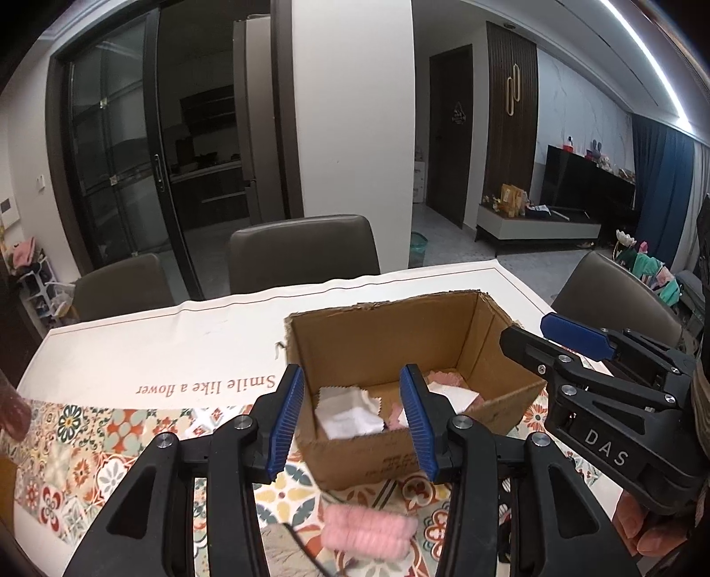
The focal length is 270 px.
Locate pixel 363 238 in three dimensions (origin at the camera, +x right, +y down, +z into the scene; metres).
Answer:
(0.028, -0.159, 0.669)

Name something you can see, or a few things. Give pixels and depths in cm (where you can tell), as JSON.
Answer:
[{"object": "folded white cloth", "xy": [452, 395]}, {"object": "white zigzag-edged cloth", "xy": [348, 410], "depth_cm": 32.5}, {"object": "open cardboard box", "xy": [381, 341], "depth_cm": 32.3}, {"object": "patterned tile-print runner", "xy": [88, 444]}, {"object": "pink fuzzy roll", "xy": [368, 526], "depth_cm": 19.1}]

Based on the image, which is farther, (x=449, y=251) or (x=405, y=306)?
(x=449, y=251)

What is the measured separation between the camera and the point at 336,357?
325 mm

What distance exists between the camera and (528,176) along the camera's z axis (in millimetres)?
2199

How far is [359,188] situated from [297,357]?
1216mm

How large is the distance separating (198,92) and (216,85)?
236 millimetres

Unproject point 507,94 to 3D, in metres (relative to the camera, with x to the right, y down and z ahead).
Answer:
(1.394, -1.855, 1.602)

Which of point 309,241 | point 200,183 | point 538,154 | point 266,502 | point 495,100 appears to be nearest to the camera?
point 266,502

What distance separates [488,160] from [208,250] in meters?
2.89

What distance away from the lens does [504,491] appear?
8.57 inches

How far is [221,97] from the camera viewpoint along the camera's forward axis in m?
2.27

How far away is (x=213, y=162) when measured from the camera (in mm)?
2797

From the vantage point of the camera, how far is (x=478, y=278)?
2.023 ft

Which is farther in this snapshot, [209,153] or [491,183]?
[209,153]

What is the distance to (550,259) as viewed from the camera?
2247mm

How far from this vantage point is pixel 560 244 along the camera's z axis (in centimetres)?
243.6

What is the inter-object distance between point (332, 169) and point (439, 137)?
2.39 m
